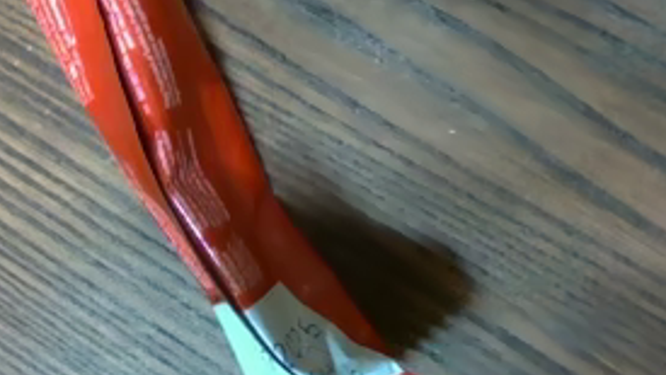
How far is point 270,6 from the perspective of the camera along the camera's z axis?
0.13 meters

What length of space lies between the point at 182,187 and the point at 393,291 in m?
0.04

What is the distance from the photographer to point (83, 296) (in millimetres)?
155

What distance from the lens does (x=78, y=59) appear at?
4.91 inches

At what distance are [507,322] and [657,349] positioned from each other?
24 mm

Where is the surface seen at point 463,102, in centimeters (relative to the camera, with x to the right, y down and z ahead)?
(2.1, -1.4, 12.7)

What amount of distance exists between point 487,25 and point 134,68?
0.184 ft

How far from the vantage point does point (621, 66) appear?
121 mm

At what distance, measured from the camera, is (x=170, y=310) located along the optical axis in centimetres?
15.1

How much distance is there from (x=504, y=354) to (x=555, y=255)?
2.0cm

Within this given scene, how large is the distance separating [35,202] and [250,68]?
5.3cm

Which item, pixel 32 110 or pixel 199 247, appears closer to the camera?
pixel 199 247

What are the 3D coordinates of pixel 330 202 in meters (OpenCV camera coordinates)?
(-0.001, 0.002, 0.137)

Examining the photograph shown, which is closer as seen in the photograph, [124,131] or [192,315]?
[124,131]

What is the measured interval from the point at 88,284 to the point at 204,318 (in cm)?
2.5

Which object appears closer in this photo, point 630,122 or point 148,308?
point 630,122

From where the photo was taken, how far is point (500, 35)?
0.12m

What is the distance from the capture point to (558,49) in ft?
0.40

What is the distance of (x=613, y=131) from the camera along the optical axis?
0.12 meters

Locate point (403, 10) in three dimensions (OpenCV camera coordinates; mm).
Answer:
(11, -29, 125)

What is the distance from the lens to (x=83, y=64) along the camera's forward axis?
125 mm
